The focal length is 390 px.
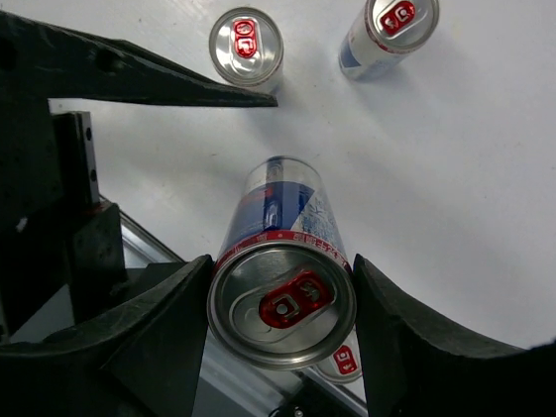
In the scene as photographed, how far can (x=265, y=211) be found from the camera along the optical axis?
14.8cm

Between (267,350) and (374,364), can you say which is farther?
(267,350)

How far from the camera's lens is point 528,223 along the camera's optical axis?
16.72 inches

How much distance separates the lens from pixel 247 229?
0.136m

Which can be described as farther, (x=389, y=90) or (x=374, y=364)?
(x=389, y=90)

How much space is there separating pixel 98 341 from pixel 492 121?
44.3 centimetres

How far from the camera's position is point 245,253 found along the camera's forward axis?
0.121 m

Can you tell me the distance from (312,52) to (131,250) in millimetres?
283

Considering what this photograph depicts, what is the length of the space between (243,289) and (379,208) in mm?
322

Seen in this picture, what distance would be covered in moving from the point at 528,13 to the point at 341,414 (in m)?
0.488

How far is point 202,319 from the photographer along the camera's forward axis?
0.130m

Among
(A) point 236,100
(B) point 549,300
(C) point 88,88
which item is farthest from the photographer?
(B) point 549,300

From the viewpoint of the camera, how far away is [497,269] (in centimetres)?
43.3

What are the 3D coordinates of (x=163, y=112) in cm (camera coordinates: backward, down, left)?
(-40.7, -9.9, 11.8)

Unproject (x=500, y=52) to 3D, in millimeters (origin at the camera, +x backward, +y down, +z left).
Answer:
(-397, -164, -233)

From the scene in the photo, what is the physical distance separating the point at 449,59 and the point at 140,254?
0.387 meters

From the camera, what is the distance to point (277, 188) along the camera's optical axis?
0.568 ft

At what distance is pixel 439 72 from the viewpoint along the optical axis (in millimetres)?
400

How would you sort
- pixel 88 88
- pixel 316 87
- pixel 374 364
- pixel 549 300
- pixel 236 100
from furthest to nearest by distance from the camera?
1. pixel 549 300
2. pixel 316 87
3. pixel 236 100
4. pixel 88 88
5. pixel 374 364

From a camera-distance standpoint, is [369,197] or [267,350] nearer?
[267,350]

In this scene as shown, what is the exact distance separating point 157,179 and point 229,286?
318 mm

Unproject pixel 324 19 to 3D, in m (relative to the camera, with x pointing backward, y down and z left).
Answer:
(-0.393, -0.191, -0.047)

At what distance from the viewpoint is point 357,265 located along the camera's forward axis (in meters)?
0.134
